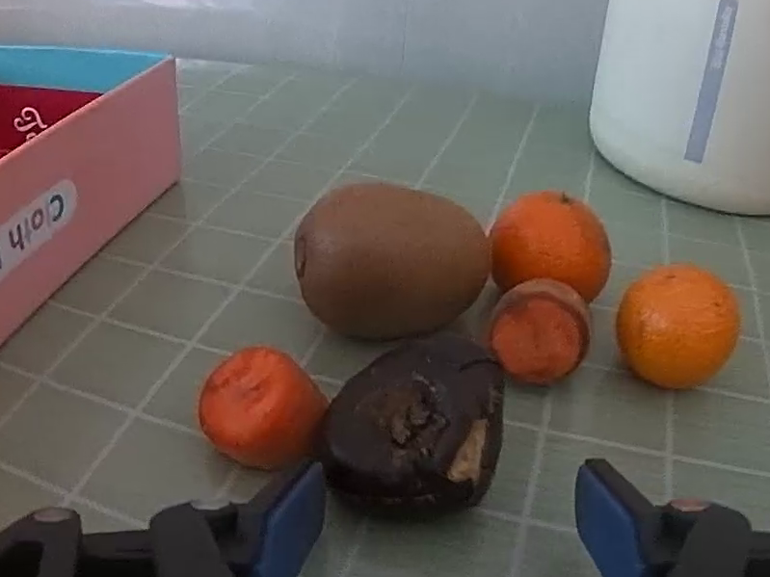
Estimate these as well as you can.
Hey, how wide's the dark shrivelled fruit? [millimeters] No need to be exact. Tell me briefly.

Around 44 mm across.

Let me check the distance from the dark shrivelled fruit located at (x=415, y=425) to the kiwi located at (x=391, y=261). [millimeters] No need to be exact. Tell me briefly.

Approximately 59 mm.

